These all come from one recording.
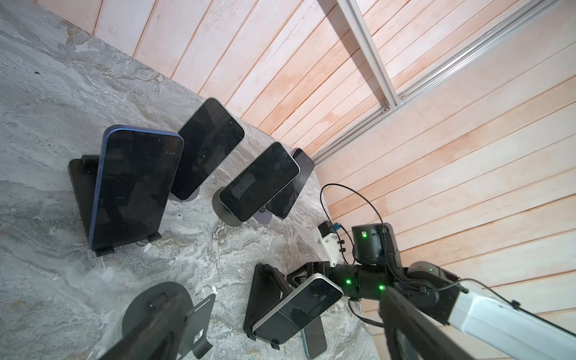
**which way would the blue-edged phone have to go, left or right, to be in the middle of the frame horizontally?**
right

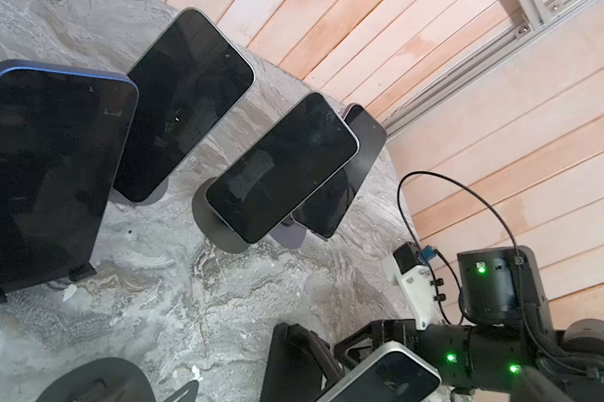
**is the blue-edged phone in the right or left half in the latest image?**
left

